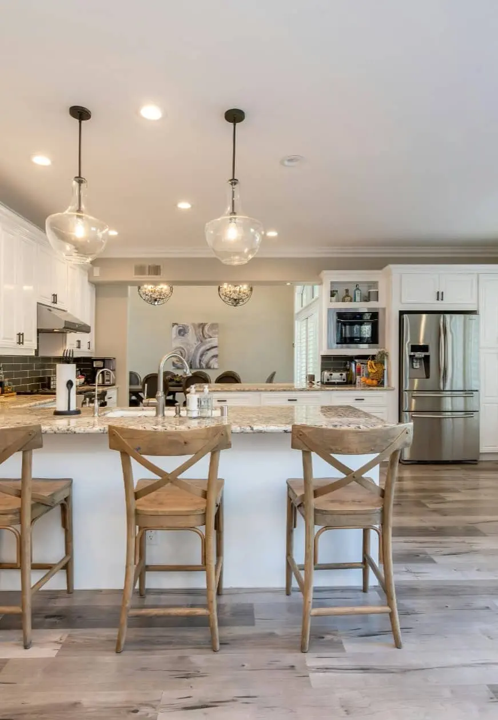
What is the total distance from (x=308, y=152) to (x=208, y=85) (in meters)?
0.95

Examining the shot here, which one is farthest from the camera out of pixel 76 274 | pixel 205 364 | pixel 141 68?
pixel 205 364

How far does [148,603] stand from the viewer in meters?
2.19

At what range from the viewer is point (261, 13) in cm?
180

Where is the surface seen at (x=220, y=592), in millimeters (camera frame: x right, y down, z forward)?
(-146, 1192, 2277)

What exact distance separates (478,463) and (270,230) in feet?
11.9

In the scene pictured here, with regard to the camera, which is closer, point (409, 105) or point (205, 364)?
point (409, 105)

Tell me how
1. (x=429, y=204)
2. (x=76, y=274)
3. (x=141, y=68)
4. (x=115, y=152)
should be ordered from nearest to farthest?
1. (x=141, y=68)
2. (x=115, y=152)
3. (x=429, y=204)
4. (x=76, y=274)

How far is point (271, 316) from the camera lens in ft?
31.8

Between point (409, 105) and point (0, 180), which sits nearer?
point (409, 105)

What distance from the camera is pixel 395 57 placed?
6.80 feet

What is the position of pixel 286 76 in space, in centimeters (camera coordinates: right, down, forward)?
(18, -140, 220)

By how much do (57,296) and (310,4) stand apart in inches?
155

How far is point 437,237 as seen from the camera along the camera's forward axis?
511cm

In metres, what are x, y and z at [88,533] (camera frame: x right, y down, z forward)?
(-0.84, 0.91, 2.32)

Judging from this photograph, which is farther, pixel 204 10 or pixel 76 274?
pixel 76 274

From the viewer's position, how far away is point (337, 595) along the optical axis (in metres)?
2.29

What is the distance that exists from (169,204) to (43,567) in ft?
10.0

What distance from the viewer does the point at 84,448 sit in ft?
7.65

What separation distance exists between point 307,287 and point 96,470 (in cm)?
642

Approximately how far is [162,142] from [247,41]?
1.05 meters

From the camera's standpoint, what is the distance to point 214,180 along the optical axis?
3.50 meters

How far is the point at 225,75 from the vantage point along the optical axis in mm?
2193
